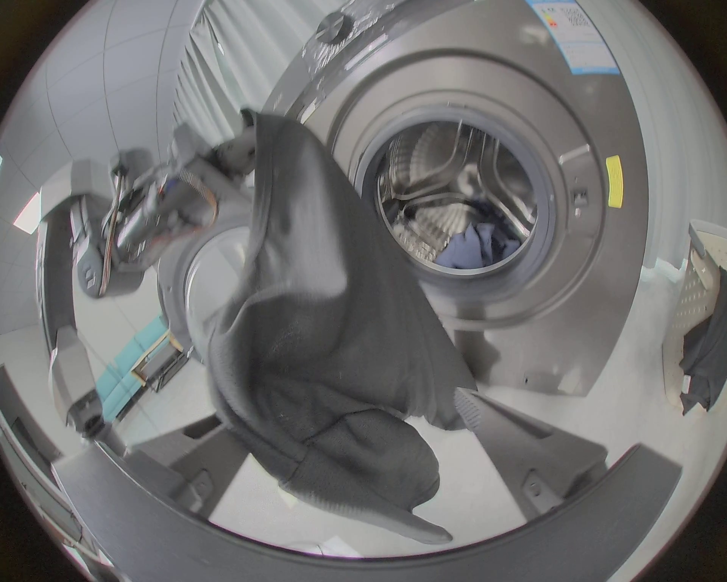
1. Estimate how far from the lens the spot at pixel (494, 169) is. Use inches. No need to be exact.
15 inches
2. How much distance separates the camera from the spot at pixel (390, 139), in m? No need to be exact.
0.24 meters
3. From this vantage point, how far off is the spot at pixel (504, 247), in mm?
403 millimeters
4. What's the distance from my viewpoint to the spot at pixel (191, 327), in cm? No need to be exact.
32 centimeters
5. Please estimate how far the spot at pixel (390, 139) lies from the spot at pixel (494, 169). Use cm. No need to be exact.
31 centimeters
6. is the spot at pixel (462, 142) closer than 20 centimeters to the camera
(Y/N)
N
